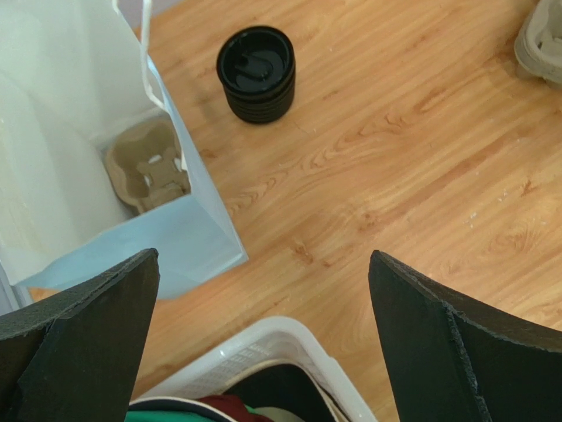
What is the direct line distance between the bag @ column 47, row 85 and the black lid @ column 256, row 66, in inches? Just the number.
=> 8.6
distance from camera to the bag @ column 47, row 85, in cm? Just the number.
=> 37.0
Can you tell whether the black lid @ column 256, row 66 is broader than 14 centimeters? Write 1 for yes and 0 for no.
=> 0
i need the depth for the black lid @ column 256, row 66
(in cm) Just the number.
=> 44.0
